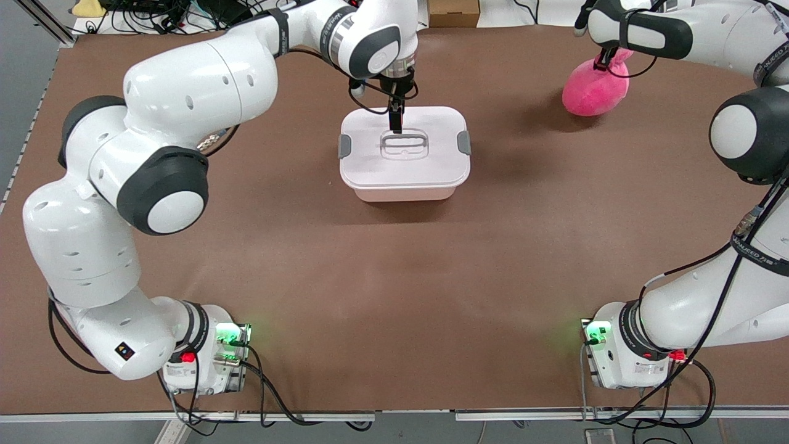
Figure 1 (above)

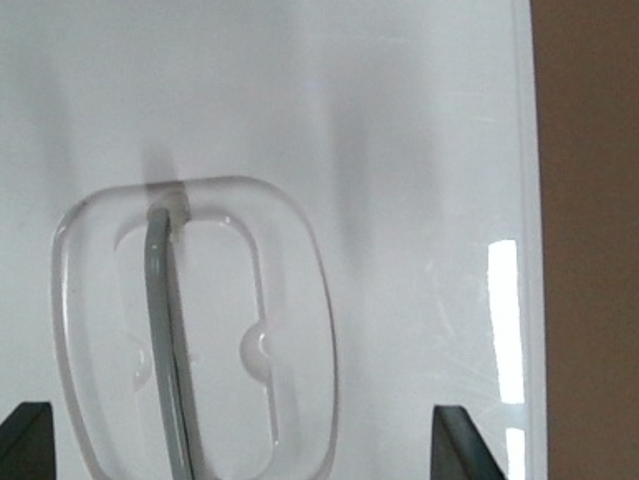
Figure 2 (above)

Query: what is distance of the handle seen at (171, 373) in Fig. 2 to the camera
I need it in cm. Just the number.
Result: 21.6
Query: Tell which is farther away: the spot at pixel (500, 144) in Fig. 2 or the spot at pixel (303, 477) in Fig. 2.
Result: spot at pixel (303, 477) in Fig. 2
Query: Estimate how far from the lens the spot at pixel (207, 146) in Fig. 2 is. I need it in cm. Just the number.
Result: 20.5
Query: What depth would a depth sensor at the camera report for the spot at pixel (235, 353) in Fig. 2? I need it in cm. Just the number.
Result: 22.5
